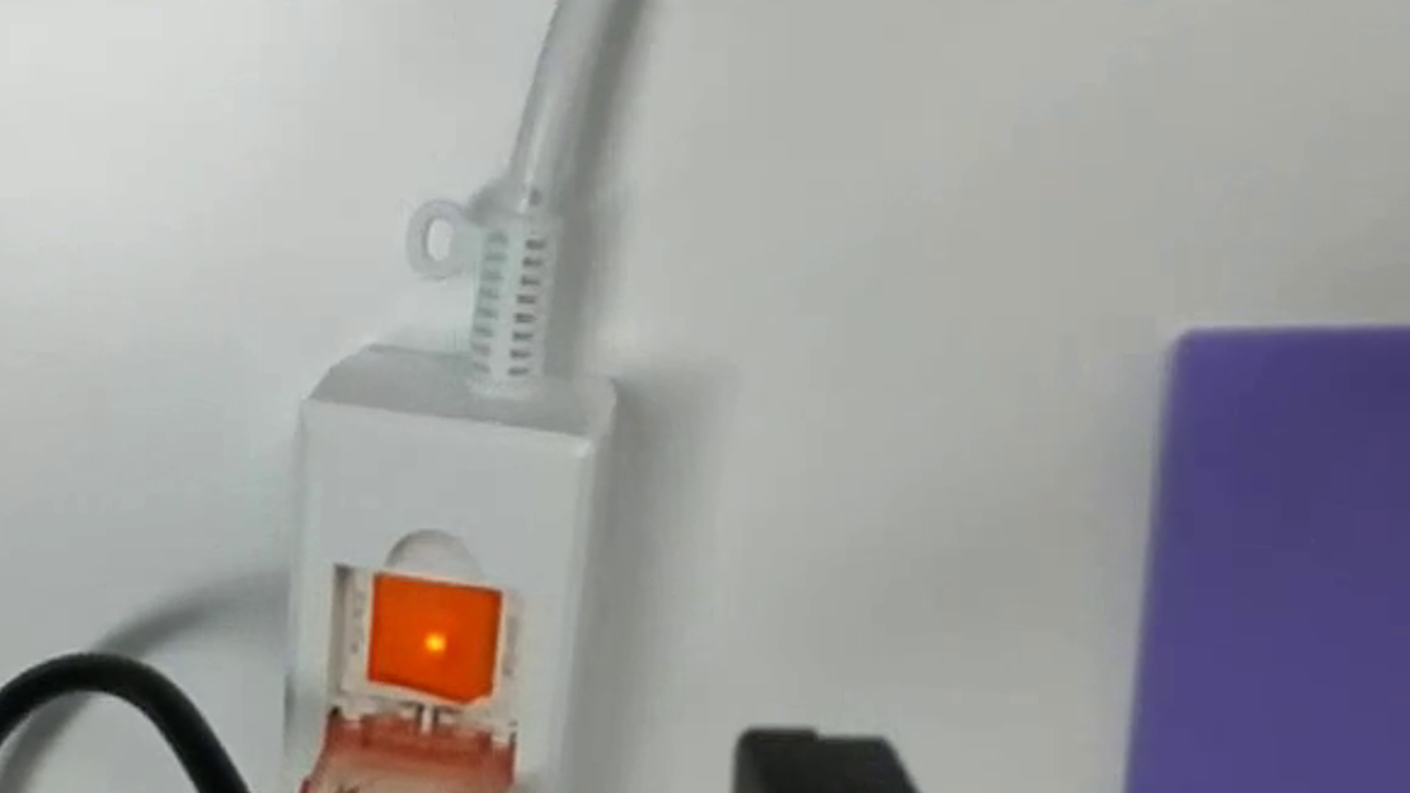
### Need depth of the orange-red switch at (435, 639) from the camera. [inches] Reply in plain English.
In this image, the depth of the orange-red switch at (435, 639) is roughly 11.4 in.

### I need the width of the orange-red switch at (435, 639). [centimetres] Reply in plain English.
The breadth of the orange-red switch at (435, 639) is about 2.2 cm.

